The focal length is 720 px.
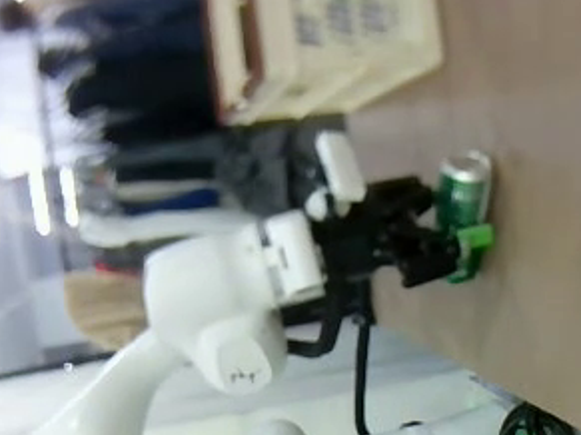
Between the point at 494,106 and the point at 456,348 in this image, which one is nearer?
the point at 494,106

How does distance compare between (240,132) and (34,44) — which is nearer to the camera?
(240,132)

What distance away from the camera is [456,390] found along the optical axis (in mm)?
1736

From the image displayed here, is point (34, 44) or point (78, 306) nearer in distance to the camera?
point (78, 306)

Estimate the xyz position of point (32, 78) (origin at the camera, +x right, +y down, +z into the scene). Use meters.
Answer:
(-1.066, -0.592, 2.872)

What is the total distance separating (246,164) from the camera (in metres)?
1.702

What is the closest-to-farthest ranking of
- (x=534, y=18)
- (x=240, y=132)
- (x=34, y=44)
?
(x=534, y=18) → (x=240, y=132) → (x=34, y=44)

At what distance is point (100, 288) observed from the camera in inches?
72.01

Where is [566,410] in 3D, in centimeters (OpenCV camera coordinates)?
(23.9, 16.5, 58.4)

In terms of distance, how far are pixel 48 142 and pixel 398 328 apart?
2.171 m

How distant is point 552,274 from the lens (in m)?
0.589

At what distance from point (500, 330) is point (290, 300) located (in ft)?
0.695

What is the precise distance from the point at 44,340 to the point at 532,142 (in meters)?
2.604

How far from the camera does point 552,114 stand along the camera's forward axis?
561 mm

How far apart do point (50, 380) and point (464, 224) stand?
1.523 metres

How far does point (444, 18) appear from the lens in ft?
2.453

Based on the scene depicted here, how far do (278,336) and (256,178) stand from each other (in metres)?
0.992

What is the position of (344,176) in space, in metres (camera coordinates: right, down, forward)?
(0.049, -0.039, 0.676)

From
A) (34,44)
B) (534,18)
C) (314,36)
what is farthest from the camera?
(34,44)

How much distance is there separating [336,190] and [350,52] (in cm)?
14.6

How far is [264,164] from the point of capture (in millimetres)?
1678

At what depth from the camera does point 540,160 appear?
589 millimetres

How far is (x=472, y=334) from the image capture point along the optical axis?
2.548 ft
